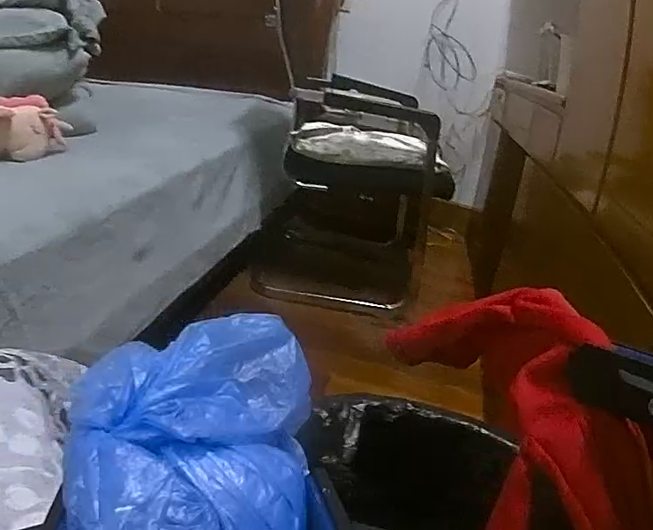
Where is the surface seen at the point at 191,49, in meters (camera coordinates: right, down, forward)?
(-0.560, -0.998, 2.285)

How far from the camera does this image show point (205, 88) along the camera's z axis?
7.640ft

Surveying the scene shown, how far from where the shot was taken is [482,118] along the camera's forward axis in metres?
2.243

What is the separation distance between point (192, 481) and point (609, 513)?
147mm

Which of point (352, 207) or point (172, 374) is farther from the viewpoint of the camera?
point (352, 207)

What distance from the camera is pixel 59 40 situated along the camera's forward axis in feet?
3.966

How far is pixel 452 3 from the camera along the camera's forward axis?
2123mm

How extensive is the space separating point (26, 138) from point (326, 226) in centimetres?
129.3

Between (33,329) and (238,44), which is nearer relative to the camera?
(33,329)

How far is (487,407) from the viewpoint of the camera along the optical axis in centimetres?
128.0

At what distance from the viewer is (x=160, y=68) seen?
91.76 inches

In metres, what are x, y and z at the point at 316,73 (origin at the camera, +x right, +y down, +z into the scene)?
(-0.012, -0.815, 2.216)

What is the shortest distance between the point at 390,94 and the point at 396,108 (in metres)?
0.460

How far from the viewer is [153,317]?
1113 millimetres

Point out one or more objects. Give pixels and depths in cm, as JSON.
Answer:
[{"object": "pink plush toy", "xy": [2, 130], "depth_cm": 103.2}, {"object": "black-lined trash bin", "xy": [416, 439], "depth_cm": 39.2}, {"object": "red cloth", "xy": [566, 448], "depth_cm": 17.0}, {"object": "knotted blue plastic bag", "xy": [187, 518], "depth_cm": 8.7}, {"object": "black chair", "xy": [364, 183], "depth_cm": 148.5}]

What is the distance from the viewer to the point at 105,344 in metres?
0.932

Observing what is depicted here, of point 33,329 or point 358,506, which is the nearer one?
point 358,506

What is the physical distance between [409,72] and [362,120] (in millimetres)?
867
